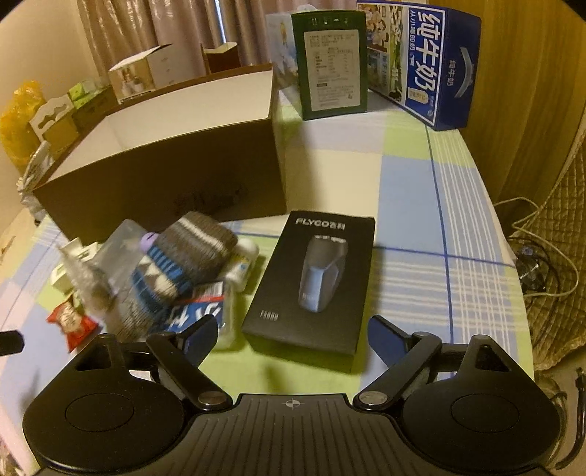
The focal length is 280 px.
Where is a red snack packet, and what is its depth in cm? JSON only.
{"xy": [74, 324], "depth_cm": 21.5}
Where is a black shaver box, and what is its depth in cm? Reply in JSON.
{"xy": [310, 296], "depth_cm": 19.1}
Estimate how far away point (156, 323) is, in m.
0.196
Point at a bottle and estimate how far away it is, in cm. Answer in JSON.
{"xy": [234, 271], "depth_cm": 23.7}
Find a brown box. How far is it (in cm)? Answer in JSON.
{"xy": [196, 144], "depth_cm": 22.8}
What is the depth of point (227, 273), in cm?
23.5
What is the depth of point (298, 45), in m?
0.340
